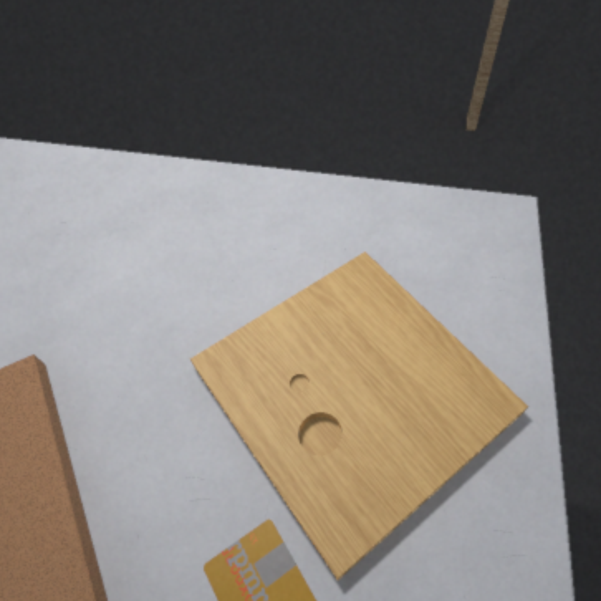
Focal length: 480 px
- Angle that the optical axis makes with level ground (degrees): 55°
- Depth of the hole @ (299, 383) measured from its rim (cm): 0.4 cm
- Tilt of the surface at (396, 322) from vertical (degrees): 90°
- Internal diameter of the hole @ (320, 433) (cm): 3.4 cm
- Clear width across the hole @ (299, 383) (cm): 1.6 cm
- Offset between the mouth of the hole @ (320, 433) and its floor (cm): 1.0 cm
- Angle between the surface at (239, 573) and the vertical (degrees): 90°
